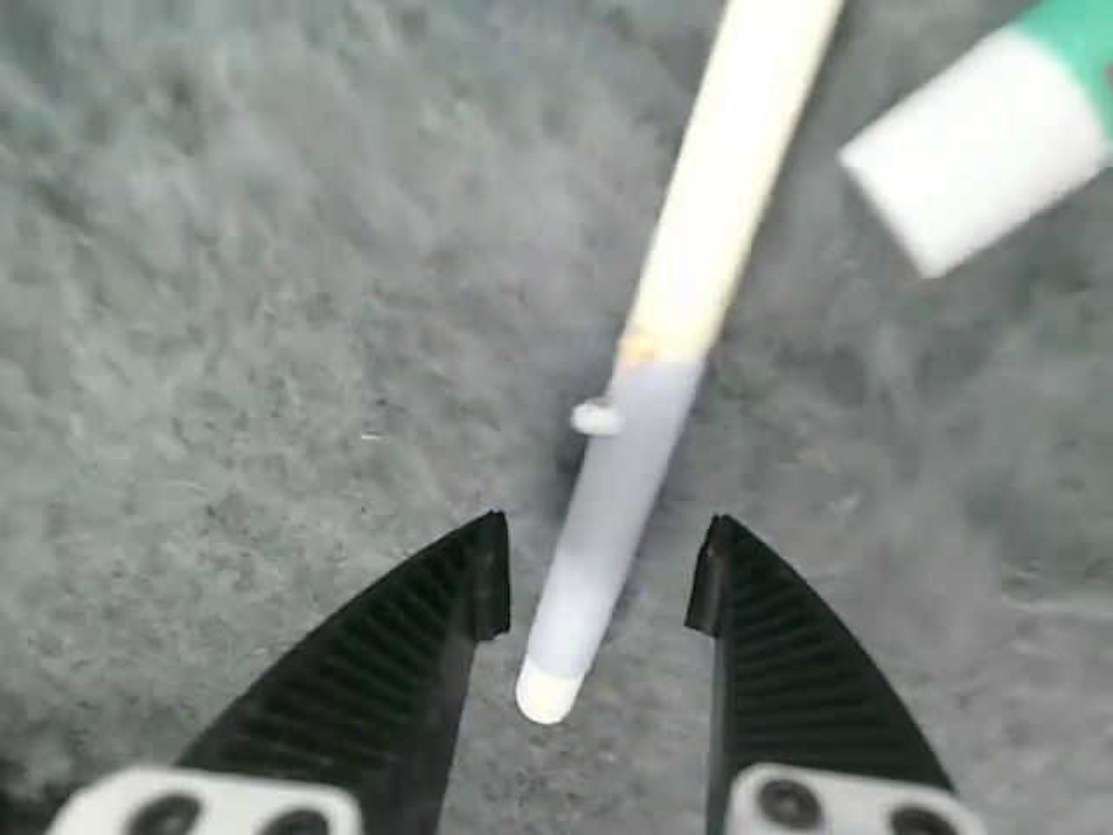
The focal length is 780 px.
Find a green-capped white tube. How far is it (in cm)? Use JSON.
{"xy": [974, 146], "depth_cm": 8.7}
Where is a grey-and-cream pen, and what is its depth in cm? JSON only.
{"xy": [635, 437], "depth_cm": 11.5}
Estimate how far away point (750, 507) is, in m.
0.13
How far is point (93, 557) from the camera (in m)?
0.14
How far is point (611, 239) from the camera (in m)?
0.11
